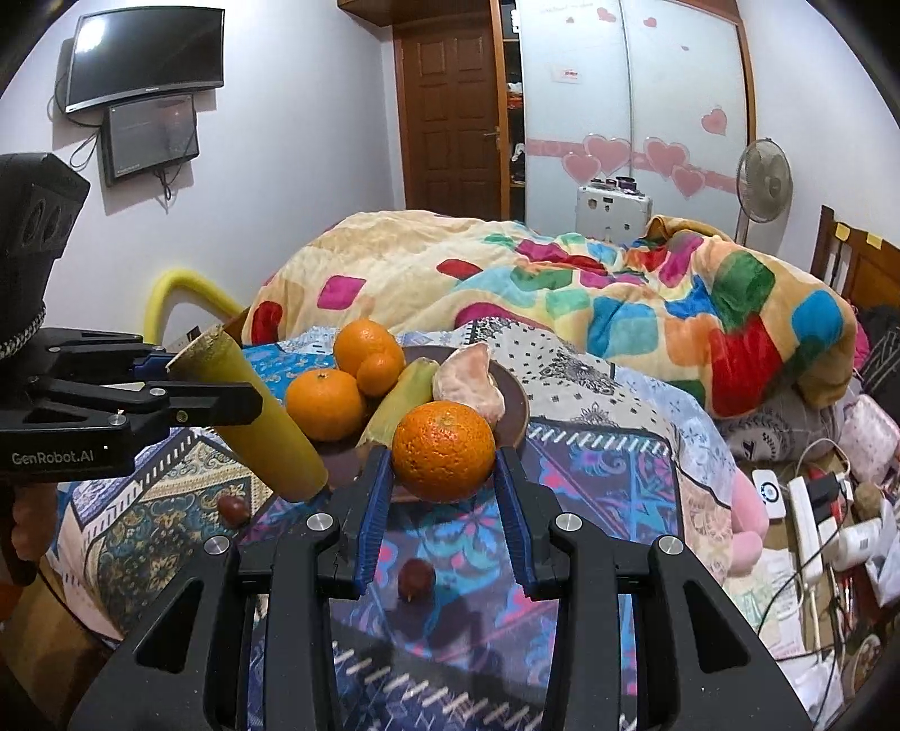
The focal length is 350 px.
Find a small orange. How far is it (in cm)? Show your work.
Pixel: (360, 338)
Edges: (335, 356), (390, 334)
Size in the image = √((390 − 335)² + (356 − 334)²) = 59 px
Physical size ≈ 5.0 cm
Depth = focal length × physical size / size in the image = 350 × 5.0 / 59 = 29.7 cm
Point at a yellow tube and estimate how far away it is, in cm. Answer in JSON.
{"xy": [176, 278], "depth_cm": 98.7}
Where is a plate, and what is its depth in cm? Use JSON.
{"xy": [342, 457], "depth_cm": 24.3}
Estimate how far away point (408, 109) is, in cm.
211.8
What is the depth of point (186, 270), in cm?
104.4
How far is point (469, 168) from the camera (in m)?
2.27
